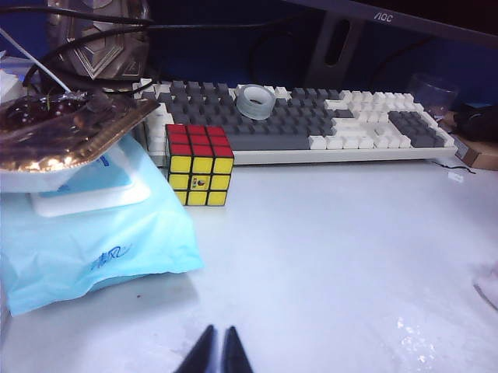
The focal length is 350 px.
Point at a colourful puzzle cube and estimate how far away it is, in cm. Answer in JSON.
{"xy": [199, 162], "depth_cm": 30.0}
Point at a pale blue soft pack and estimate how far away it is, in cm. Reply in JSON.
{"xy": [59, 258], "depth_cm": 21.2}
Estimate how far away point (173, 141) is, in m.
0.307
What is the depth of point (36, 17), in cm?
48.4
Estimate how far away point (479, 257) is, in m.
0.366
